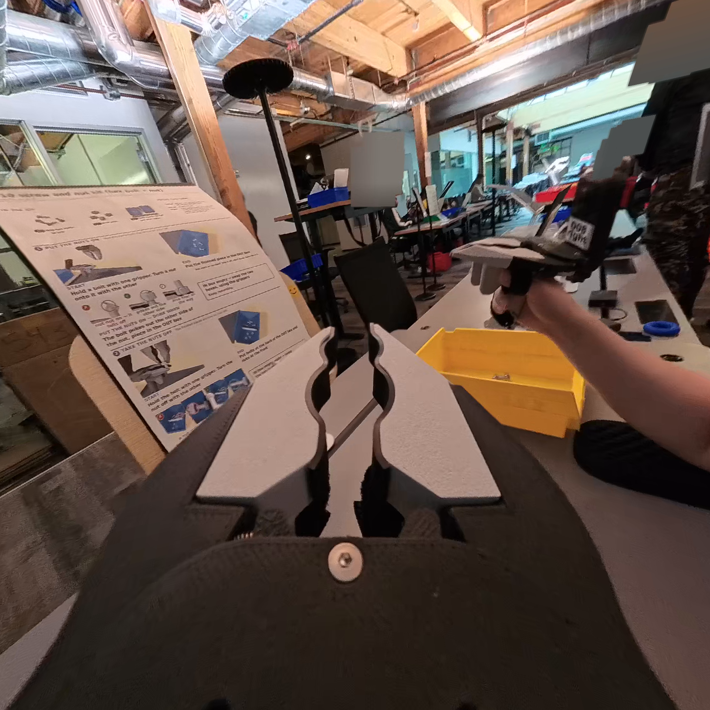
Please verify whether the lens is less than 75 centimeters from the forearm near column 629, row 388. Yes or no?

yes

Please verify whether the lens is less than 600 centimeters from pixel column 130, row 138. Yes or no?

yes

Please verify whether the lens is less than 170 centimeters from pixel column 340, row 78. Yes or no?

no

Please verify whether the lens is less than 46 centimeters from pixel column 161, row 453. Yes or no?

yes

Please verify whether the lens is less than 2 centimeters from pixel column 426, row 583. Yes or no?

no

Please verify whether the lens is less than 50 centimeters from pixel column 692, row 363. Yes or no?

no

